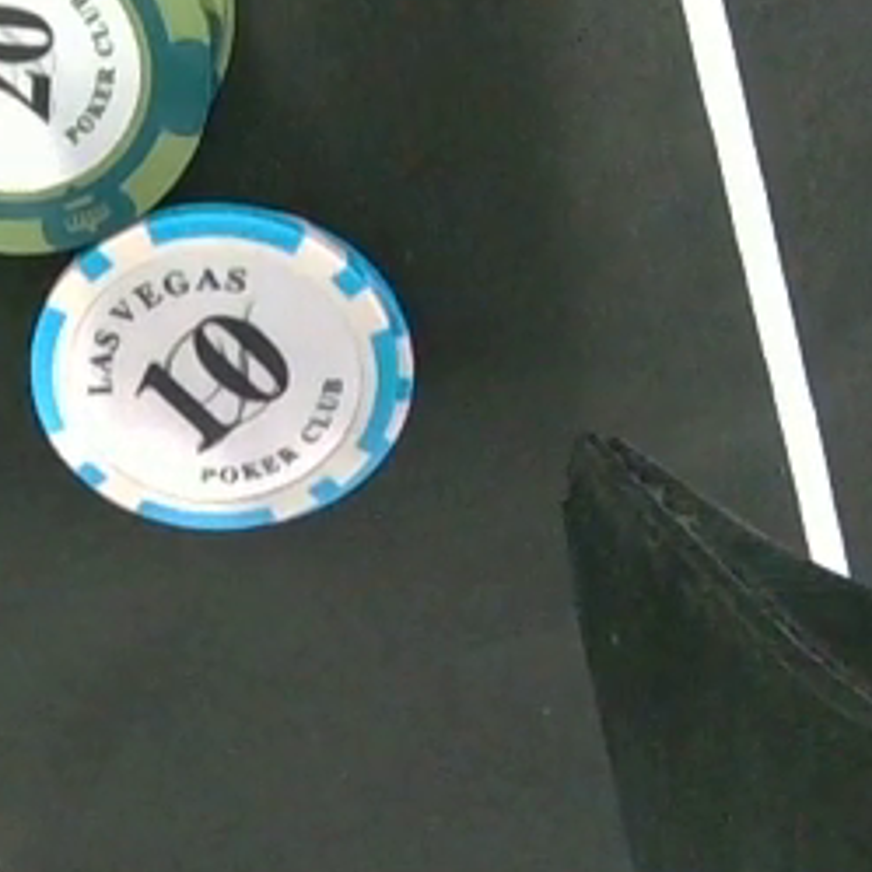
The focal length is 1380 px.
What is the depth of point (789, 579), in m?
0.102
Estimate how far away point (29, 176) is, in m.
0.139
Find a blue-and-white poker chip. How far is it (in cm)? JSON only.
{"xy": [225, 365], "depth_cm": 15.2}
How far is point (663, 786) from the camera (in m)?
0.110
